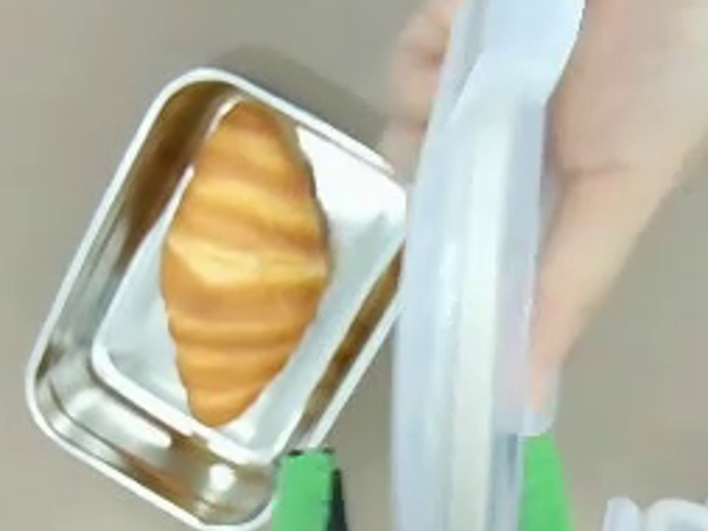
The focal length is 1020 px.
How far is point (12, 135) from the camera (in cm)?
45.5
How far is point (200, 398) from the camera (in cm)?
44.7
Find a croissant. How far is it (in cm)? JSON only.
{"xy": [247, 261], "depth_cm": 41.3}
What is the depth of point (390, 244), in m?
0.454
